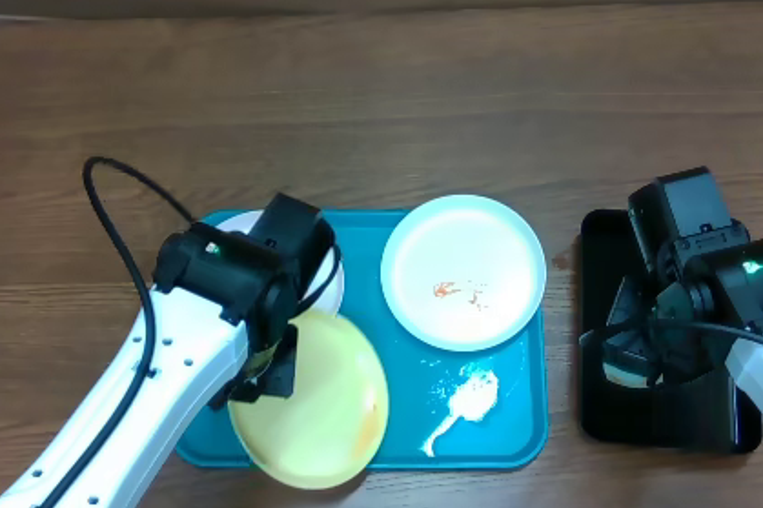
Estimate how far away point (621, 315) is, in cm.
68.8
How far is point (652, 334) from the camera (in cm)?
65.5
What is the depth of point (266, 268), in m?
0.520
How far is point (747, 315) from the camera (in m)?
0.487
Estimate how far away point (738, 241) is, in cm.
56.9
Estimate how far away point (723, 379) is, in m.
0.668
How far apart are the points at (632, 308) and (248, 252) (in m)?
0.338
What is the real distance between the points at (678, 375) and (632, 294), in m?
0.078
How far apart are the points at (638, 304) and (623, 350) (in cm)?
4.0
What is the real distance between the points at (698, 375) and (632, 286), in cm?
8.8
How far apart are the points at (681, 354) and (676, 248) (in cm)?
10.3
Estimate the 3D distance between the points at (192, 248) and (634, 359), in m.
0.373
